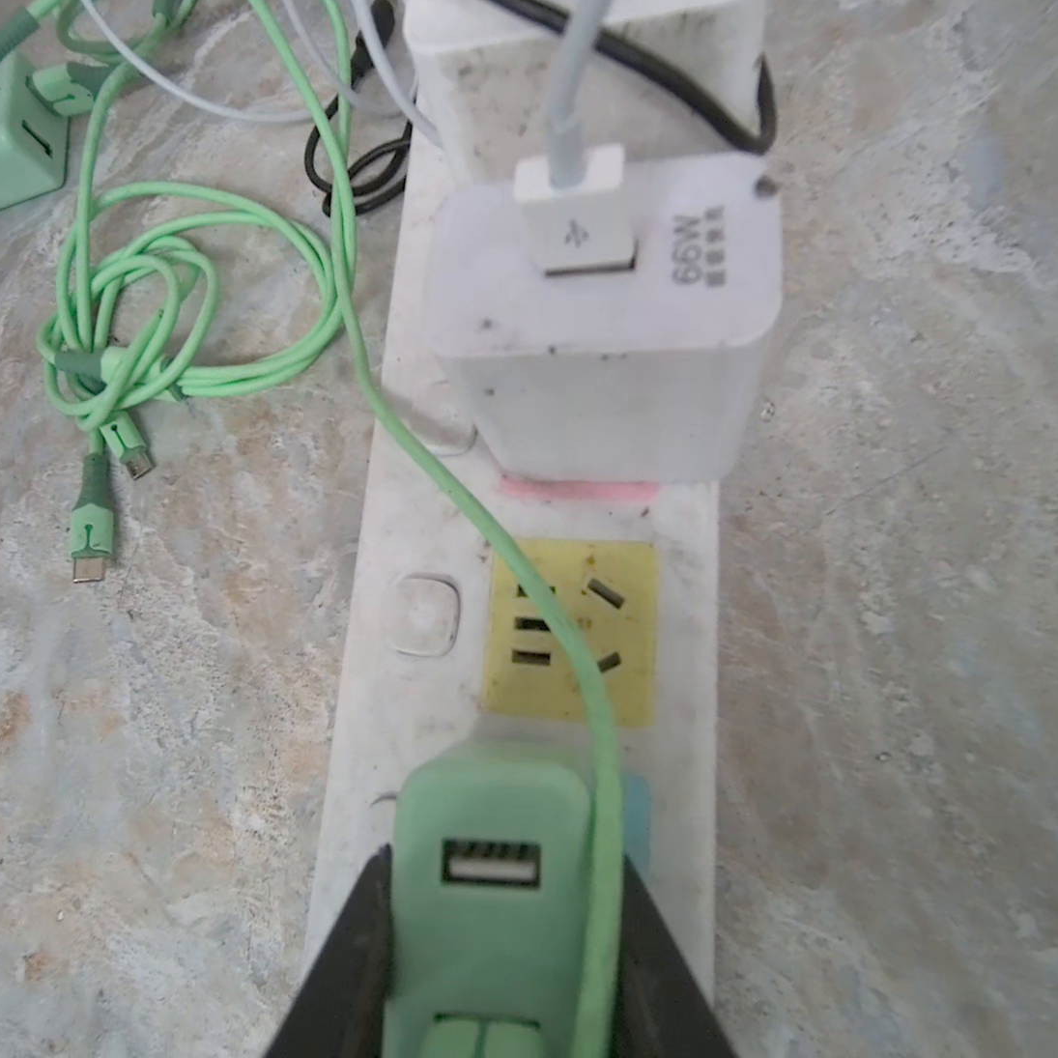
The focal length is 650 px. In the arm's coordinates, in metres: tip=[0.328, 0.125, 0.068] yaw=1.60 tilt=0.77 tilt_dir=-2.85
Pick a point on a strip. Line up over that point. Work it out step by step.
Strip: pixel (686, 601)
Where the gripper would land: (493, 896)
Error right in the image ~ 0.031 m
Error up in the image ~ 0.044 m
Image right, in the arm's axes = (cos(yaw), sin(yaw)) = (cos(1.60), sin(1.60)) = (-0.029, 1.000)
Image up, in the arm's axes = (-sin(yaw), cos(yaw)) = (-1.000, -0.029)
Move = error right * image right + error up * image up = 0.031 * (-0.029, 1.000) + 0.044 * (-1.000, -0.029) = (-0.045, 0.030) m
New position = tip + move = (0.328, 0.125) + (-0.045, 0.030) = (0.283, 0.155) m
Distance to move = sqrt((-0.045)**2 + 0.030**2) = 0.054 m
Lined up before moving (within 0.02 m)? 0.054 >= 0.02, so no
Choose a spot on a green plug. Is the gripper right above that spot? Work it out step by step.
Green plug: pixel (492, 801)
Where the gripper would land: (493, 896)
Error right in the image ~ 0.003 m
Error up in the image ~ 0.014 m
Image right, in the arm's axes = (cos(yaw), sin(yaw)) = (cos(1.60), sin(1.60)) = (-0.029, 1.000)
Image up, in the arm's axes = (-sin(yaw), cos(yaw)) = (-1.000, -0.029)
Move = error right * image right + error up * image up = 0.003 * (-0.029, 1.000) + 0.014 * (-1.000, -0.029) = (-0.014, 0.003) m
New position = tip + move = (0.328, 0.125) + (-0.014, 0.003) = (0.314, 0.128) m
Distance to move = sqrt((-0.014)**2 + 0.003**2) = 0.014 m
Lined up (within 0.02 m)? 0.014 < 0.02, so yes
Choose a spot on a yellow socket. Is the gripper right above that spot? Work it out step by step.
Yellow socket: pixel (621, 572)
Where the gripper would land: (493, 896)
Error right in the image ~ 0.018 m
Error up in the image ~ 0.049 m
Image right, in the arm's axes = (cos(yaw), sin(yaw)) = (cos(1.60), sin(1.60)) = (-0.029, 1.000)
Image up, in the arm's axes = (-sin(yaw), cos(yaw)) = (-1.000, -0.029)
Move = error right * image right + error up * image up = 0.018 * (-0.029, 1.000) + 0.049 * (-1.000, -0.029) = (-0.050, 0.017) m
New position = tip + move = (0.328, 0.125) + (-0.050, 0.017) = (0.278, 0.142) m
Distance to move = sqrt((-0.050)**2 + 0.017**2) = 0.053 m
Lined up (within 0.02 m)? 0.053 >= 0.02, so no
